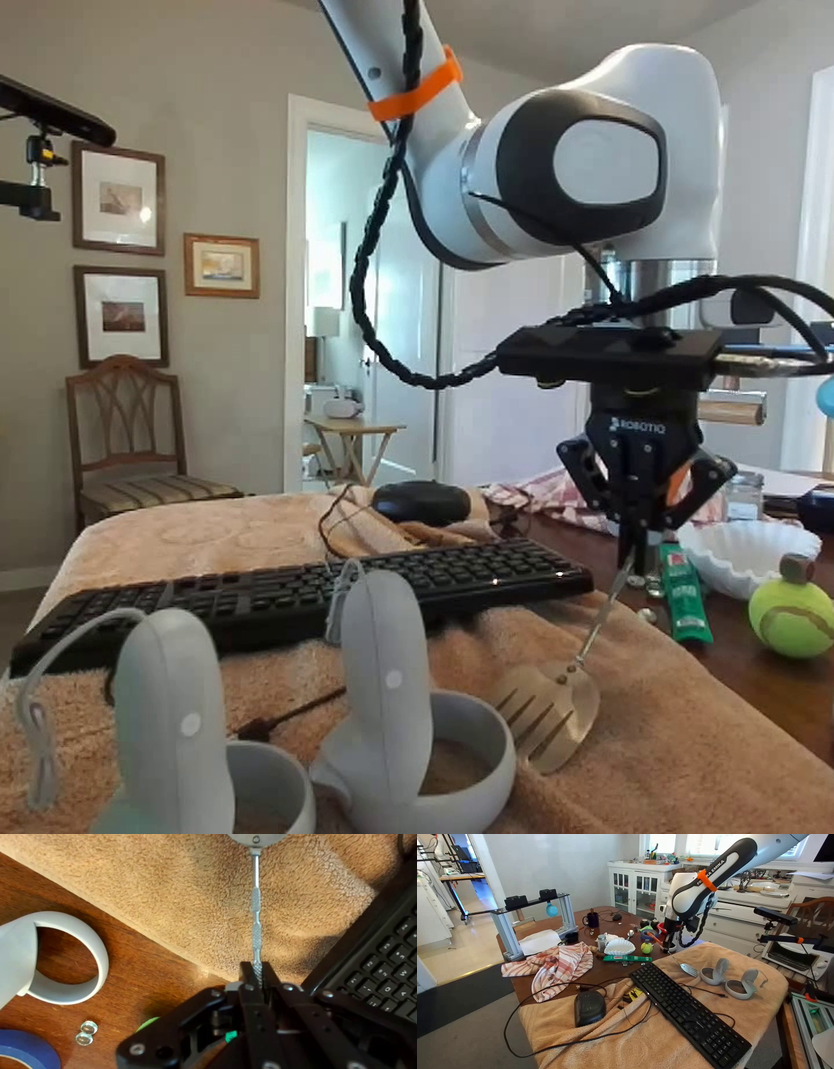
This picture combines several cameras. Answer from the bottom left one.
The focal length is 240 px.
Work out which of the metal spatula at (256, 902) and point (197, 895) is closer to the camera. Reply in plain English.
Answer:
It looks like the metal spatula at (256, 902) is nearer.
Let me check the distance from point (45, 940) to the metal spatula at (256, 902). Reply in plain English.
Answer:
Roughly 0.208 meters in a straight line.
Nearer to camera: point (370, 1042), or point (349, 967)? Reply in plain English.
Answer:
Going with point (370, 1042).
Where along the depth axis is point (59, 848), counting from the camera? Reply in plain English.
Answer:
Roughly 0.195 meters from the viewpoint.
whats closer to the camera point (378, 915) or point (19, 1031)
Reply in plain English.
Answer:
Point (378, 915) is closer to the camera.
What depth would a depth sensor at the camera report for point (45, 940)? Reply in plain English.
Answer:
It's roughly 0.236 meters from the lens.
